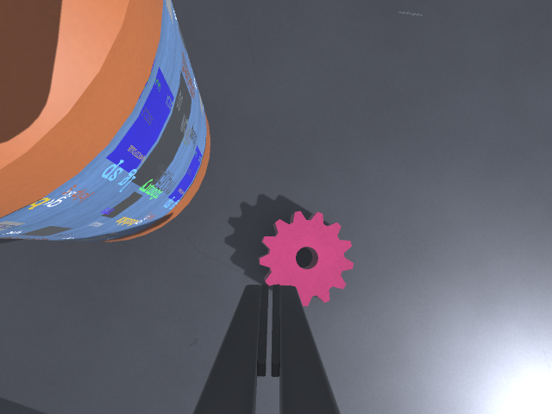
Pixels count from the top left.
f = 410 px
[request] Now determine: the gear located at (x=322, y=256) or the spot at pixel (x=476, y=40), which is farther from the camera? Format: JSON
[reply] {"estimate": "spot at pixel (x=476, y=40)"}
[request] Is the gap between the camera and the spot at pixel (x=222, y=252) smaller than 0.06 m? Format: JSON
[reply] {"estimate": false}
[request] What's the depth to the spot at pixel (x=543, y=90)? I need it in meters. Format: JSON
[reply] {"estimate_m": 0.158}
